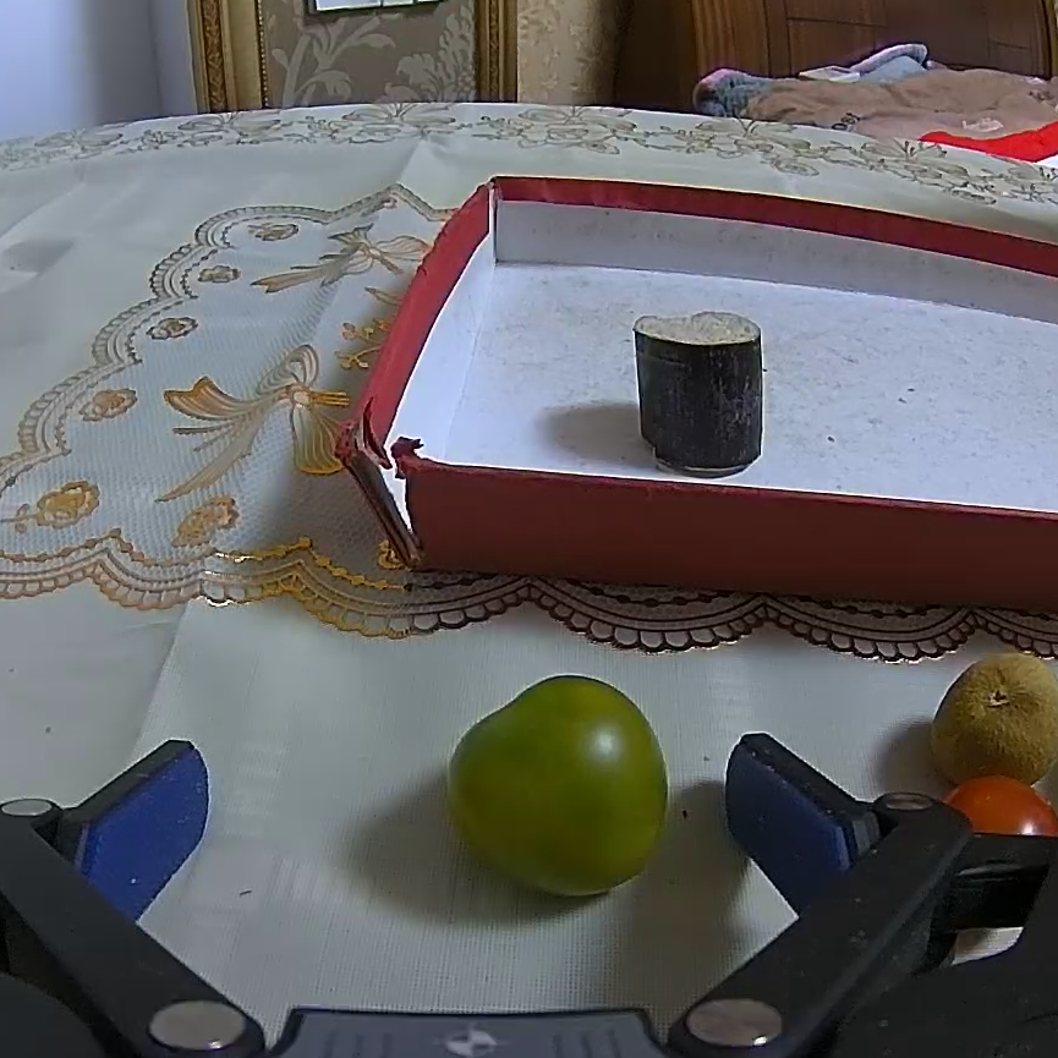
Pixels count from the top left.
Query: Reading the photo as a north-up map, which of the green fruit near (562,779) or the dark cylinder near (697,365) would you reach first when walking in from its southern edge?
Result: the green fruit
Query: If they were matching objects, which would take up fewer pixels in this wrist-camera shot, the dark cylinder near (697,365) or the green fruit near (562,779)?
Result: the dark cylinder
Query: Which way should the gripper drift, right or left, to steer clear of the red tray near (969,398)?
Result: left
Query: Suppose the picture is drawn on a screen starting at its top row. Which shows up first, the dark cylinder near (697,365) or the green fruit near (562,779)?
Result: the dark cylinder
